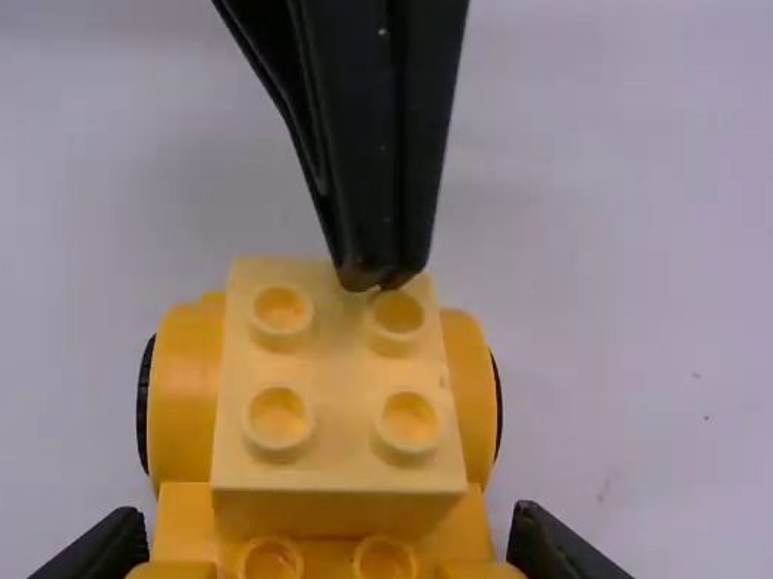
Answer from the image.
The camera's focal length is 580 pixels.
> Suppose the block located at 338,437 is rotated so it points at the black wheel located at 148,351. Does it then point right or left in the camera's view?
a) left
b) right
a
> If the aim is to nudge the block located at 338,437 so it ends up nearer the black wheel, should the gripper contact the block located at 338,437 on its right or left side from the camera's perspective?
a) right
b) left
a
